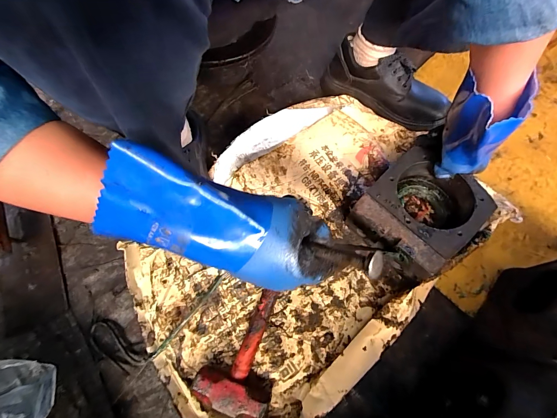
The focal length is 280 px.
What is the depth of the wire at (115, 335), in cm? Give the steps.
Edges: (90, 331), (219, 284)
True size ≈ 21.5 cm
Size in the image = sqrt((219 - 90)^2 + (331 - 284)^2) = 137 px
Distance from the camera = focal length * true size / size in the image = 280 * 21.5 / 137 = 43.9 cm
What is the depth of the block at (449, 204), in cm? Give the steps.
Edges: (402, 270), (485, 188)
True size ≈ 19.0 cm
Size in the image = sqrt((485 - 402)^2 + (270 - 188)^2) = 117 px
Distance from the camera = focal length * true size / size in the image = 280 * 19.0 / 117 = 45.5 cm
